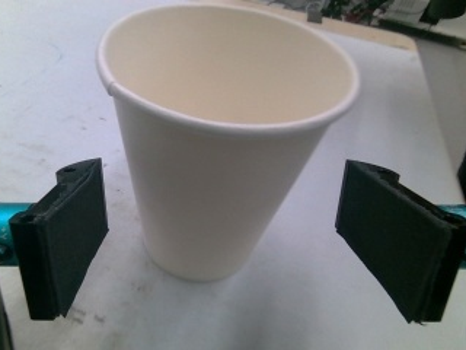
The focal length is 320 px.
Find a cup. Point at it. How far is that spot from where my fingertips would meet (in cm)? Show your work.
Where the fingertips would meet: at (220, 195), depth: about 11.4 cm
Cup: at (230, 83), depth: about 12.7 cm
Ahead = object depth - fingertip depth = 12.7 - 11.4 = 1.3 cm
Right of the fingertips: about 0.5 cm
Down from the fingertips: about -4.4 cm
Total distance = sqrt(ahead^2 + right^2 + down^2) = sqrt(1.3^2 + 0.5^2 + (-4.4)^2) = 4.6 cm
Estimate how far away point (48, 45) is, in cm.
28.3
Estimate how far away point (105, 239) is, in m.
0.148
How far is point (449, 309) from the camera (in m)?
0.137
